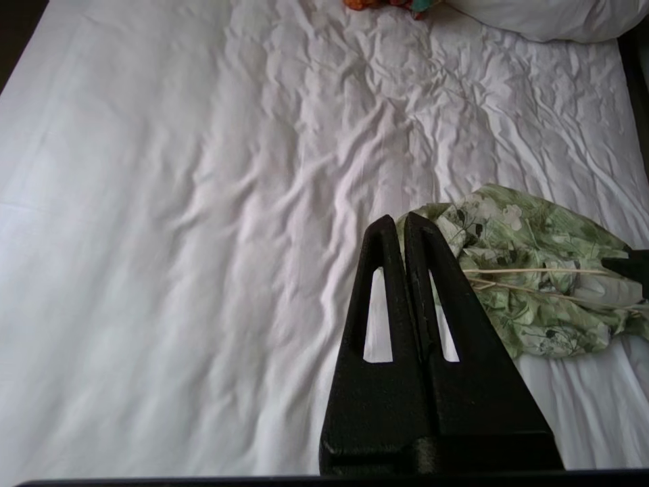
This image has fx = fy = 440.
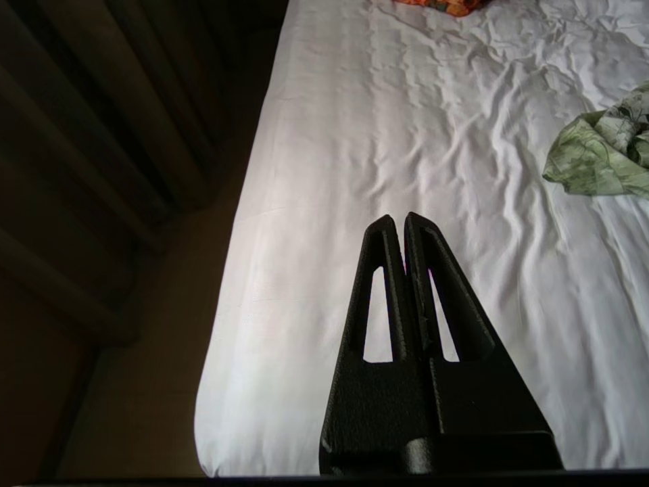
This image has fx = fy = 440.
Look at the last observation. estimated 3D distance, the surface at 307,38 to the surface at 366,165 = 16.9 inches
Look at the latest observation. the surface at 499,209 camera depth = 24.1 inches
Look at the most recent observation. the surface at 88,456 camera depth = 48.7 inches
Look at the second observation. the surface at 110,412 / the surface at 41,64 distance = 36.6 inches
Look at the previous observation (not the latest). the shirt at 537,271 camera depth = 25.4 inches
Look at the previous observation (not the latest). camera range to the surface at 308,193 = 24.5 inches
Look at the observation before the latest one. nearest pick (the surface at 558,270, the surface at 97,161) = the surface at 97,161
